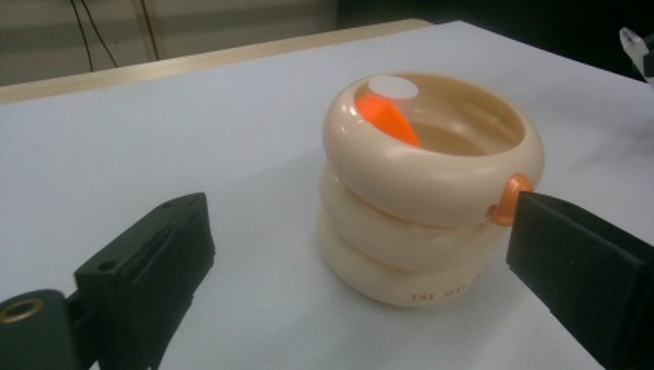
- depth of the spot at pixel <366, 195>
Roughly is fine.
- approx. 14cm
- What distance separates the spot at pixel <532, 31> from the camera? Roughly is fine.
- approx. 72cm
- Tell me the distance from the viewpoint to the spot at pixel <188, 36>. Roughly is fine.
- approx. 140cm
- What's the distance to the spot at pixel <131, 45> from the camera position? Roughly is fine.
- approx. 128cm
